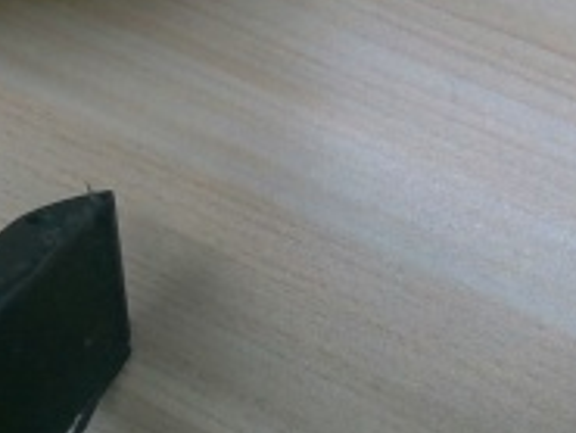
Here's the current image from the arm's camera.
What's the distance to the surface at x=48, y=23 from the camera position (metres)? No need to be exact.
~0.13 metres
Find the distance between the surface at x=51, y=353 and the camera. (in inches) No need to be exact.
~3 inches
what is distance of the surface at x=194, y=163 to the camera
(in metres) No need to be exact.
~0.11 metres
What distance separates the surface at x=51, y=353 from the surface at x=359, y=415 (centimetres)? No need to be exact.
~4 centimetres
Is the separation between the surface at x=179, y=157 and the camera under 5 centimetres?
No
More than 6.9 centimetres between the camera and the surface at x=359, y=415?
Yes
